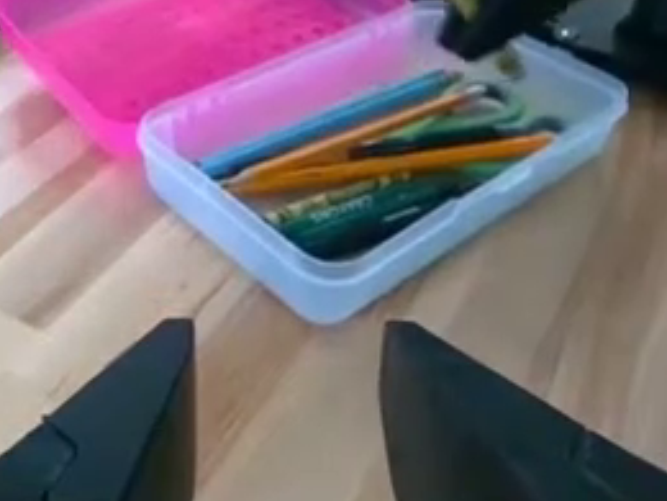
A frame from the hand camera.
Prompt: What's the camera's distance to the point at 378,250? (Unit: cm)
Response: 32.4 centimeters

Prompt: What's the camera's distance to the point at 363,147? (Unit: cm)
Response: 39.3 centimeters

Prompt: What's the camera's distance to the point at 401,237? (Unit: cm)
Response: 33.4 centimeters

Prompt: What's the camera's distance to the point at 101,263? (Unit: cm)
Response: 34.8 centimeters

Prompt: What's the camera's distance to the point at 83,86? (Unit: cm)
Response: 43.3 centimeters

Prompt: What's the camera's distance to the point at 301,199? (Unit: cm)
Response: 38.4 centimeters

